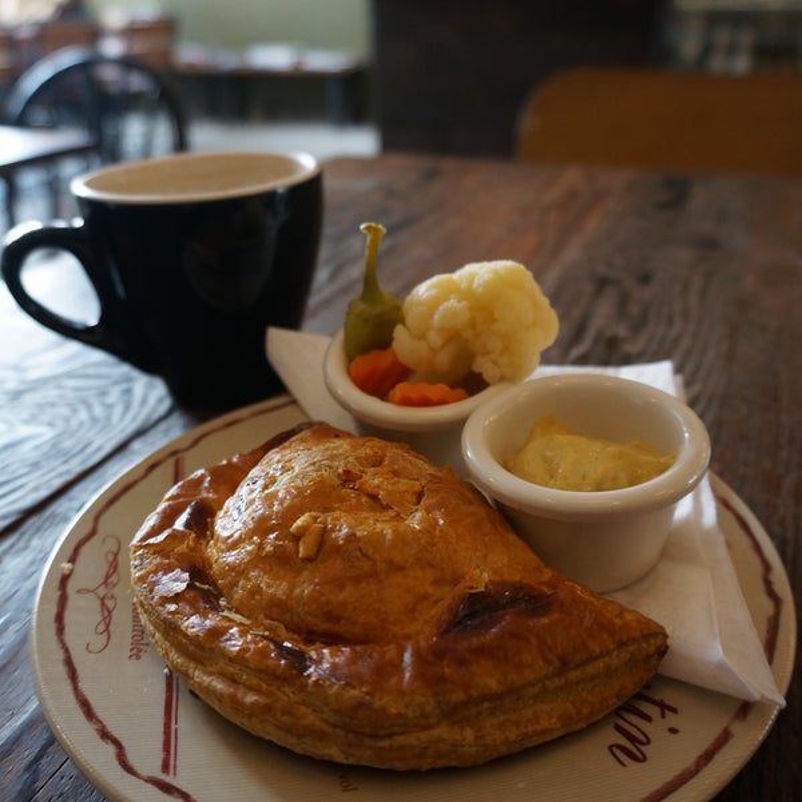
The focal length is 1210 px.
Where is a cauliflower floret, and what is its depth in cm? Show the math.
Location: (476, 324)
Endpoints: (393, 337), (554, 312)
Span in pixels = √((554 - 393)² + (337 - 312)²) = 163 px
Actual span ≈ 6.0 cm
Distance from the camera = focal length × actual span / span in pixels = 1210 × 6.0 / 163 = 44.5 cm
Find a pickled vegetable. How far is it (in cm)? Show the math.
Location: (370, 305)
Endpoints: (366, 352), (377, 223)
Span in pixels = √((377 - 366)² + (352 - 223)²) = 129 px
Actual span ≈ 5.0 cm
Distance from the camera = focal length × actual span / span in pixels = 1210 × 5.0 / 129 = 46.9 cm
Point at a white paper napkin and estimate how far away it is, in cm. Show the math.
Location: (664, 590)
Endpoints: (272, 329), (781, 694)
Span in pixels = √((781 - 272)² + (694 - 329)²) = 626 px
Actual span ≈ 20.0 cm
Distance from the camera = focal length × actual span / span in pixels = 1210 × 20.0 / 626 = 38.7 cm
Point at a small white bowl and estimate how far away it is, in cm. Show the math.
Location: (588, 517)
Endpoints: (468, 421), (674, 509)
Span in pixels = √((674 - 468)² + (509 - 421)²) = 224 px
Actual span ≈ 7.3 cm
Distance from the camera = focal length × actual span / span in pixels = 1210 × 7.3 / 224 = 39.4 cm
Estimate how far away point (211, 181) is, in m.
0.572
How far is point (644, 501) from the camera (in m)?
0.375
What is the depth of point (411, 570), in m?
0.357
